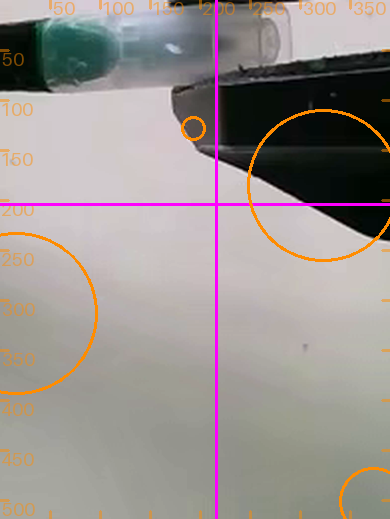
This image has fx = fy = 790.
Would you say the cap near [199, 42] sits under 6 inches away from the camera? yes
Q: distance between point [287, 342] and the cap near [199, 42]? 2.6 inches
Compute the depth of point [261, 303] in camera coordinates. 5.6 inches
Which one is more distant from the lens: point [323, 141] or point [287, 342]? point [287, 342]
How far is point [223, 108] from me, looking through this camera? 3.0 inches
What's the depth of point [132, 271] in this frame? 6.0 inches
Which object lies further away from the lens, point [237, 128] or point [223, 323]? point [223, 323]
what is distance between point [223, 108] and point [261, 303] 2.8 inches
